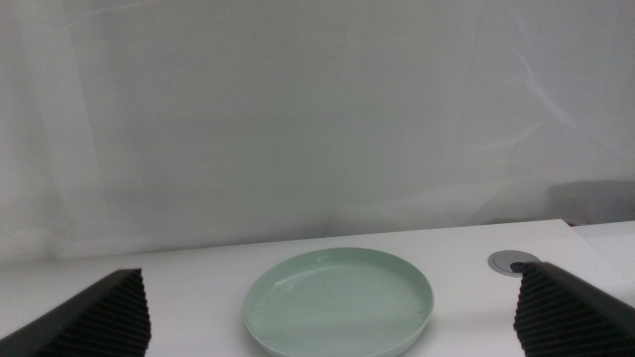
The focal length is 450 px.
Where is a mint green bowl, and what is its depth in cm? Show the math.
Pixel: (340, 302)
Endpoints: (245, 302), (433, 302)
Size in pixels = 433 − 245 = 188 px
Actual size ≈ 18.5 cm
Distance from the camera = focal length × actual size ÷ size in pixels = 450 × 18.5 ÷ 188 = 44.3 cm
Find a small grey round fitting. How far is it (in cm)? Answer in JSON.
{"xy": [506, 258], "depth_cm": 52.1}
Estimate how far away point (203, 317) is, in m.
0.458
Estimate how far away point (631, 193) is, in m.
0.662
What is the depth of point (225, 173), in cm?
59.0
